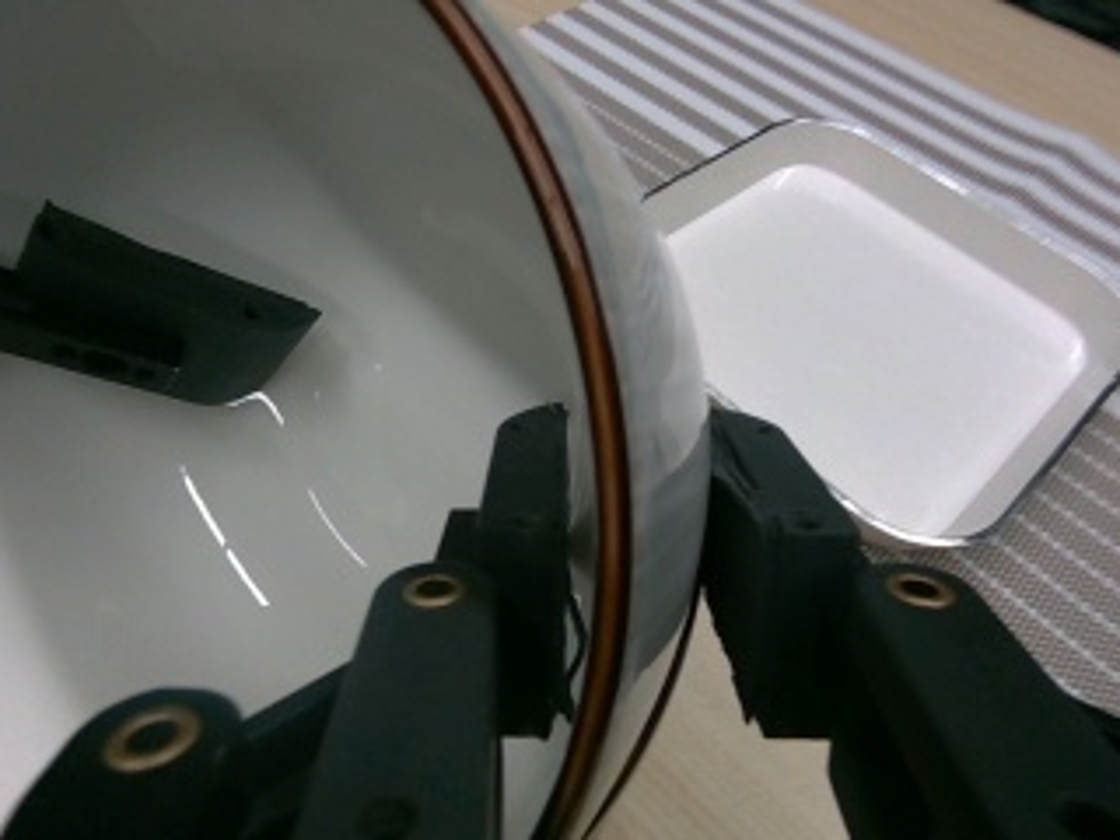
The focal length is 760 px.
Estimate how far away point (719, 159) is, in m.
0.284
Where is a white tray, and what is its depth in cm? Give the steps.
Position in the image: (911, 334)
Edge pixels: (712, 166), (1049, 461)
Size in the image = sqrt((1049 - 712)**2 + (461 - 166)**2) = 448 px
Actual size ~ 15.3 cm
Depth = focal length * actual size / size in the image = 760 * 15.3 / 448 = 26.0 cm
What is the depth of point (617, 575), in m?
0.071
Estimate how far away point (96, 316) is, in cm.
9.3
